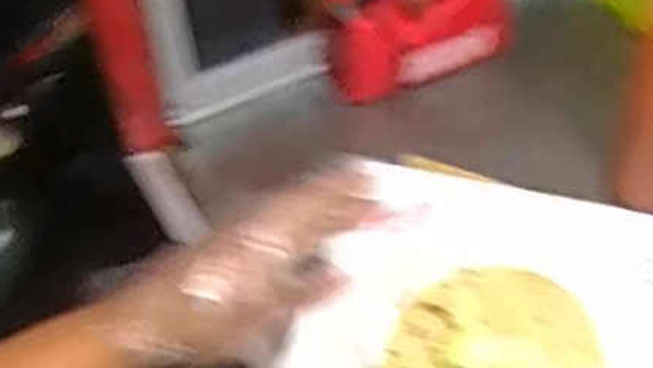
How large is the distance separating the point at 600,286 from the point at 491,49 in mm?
254

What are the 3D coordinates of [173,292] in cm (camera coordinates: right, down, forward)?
(-8.2, 5.9, 50.5)

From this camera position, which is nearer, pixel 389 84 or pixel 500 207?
pixel 500 207

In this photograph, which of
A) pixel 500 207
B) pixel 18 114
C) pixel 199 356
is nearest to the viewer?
pixel 199 356

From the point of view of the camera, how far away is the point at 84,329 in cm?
50.4

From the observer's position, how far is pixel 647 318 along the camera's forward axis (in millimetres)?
599

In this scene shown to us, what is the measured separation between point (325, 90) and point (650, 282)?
33.1cm

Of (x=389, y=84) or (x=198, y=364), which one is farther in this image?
(x=389, y=84)

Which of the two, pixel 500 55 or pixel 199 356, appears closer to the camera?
pixel 199 356

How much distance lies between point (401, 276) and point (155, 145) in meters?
0.247

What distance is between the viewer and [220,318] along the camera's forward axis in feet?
1.670

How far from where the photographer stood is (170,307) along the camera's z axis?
0.503 meters

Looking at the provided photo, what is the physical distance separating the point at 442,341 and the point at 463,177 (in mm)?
152

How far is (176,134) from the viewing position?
0.764 meters

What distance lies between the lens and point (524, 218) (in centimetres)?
65.9

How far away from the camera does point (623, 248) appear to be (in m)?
0.637

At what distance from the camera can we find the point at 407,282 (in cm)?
64.3

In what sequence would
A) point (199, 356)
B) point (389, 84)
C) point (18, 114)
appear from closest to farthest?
point (199, 356) < point (389, 84) < point (18, 114)

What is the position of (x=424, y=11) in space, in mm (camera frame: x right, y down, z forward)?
(82, -144, 749)

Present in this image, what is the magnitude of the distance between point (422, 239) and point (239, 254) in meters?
0.185

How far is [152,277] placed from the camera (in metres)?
0.517

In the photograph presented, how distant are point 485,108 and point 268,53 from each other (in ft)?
0.632

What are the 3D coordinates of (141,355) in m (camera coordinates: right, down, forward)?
(-0.097, 0.091, 0.498)
